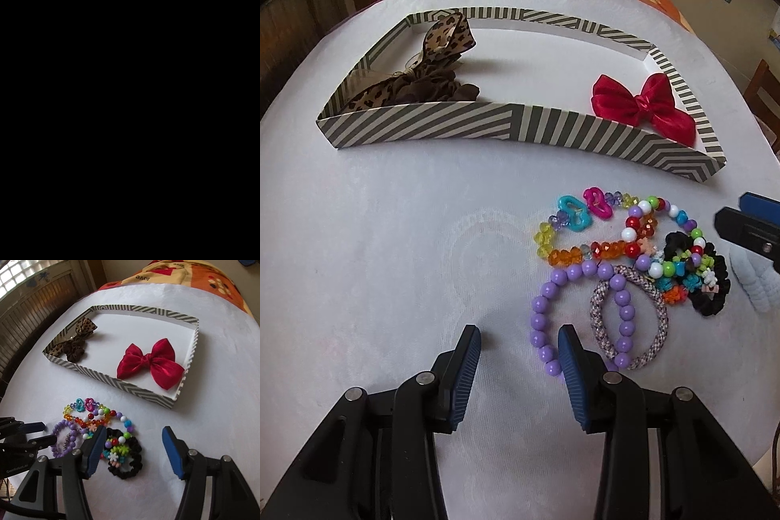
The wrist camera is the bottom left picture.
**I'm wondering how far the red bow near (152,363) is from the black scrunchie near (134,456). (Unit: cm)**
14.1

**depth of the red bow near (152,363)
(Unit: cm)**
19.3

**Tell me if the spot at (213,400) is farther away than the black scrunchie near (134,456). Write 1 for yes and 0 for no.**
1

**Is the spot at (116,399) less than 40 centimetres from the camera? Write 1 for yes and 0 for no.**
1

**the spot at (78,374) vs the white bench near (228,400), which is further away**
spot at (78,374)

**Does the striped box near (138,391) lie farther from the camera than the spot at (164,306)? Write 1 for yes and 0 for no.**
0

